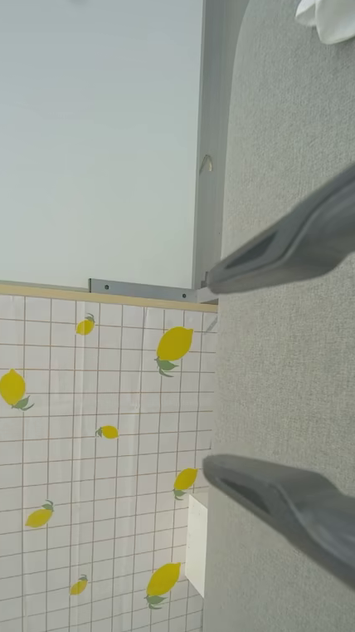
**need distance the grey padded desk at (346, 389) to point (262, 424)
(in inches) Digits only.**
4.1

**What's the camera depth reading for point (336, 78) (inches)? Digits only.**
12.9

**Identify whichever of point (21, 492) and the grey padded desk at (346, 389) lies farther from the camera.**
point (21, 492)

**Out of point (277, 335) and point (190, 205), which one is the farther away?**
point (190, 205)

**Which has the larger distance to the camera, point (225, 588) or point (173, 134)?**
point (173, 134)

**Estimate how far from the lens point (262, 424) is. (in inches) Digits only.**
14.2

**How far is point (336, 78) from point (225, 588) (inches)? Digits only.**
18.7

